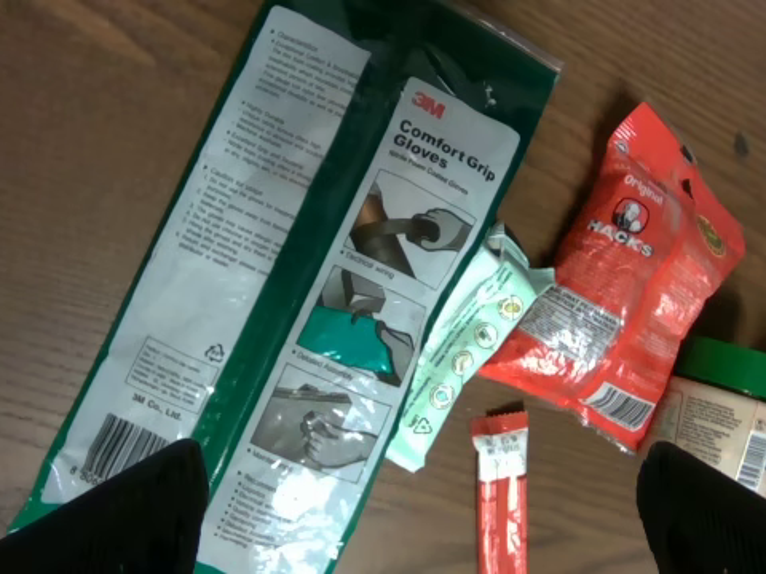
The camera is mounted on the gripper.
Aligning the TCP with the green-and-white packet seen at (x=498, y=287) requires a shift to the right.
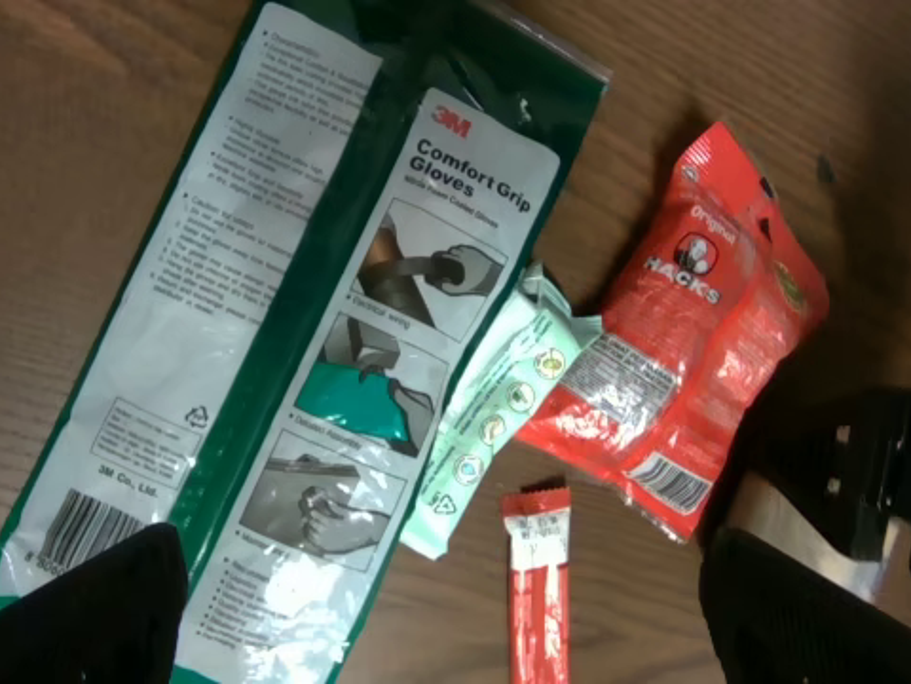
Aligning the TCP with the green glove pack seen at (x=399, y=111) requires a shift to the left.
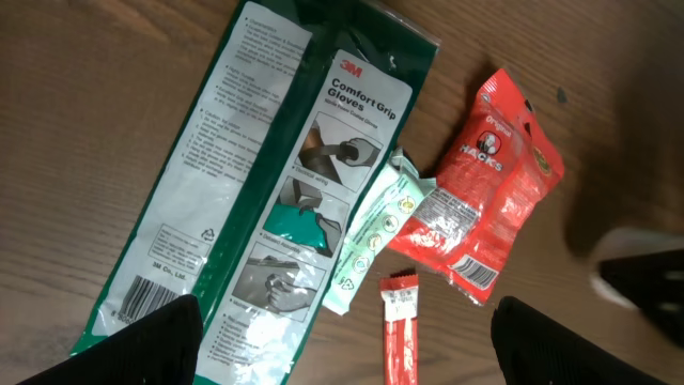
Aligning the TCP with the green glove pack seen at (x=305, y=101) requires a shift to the left.
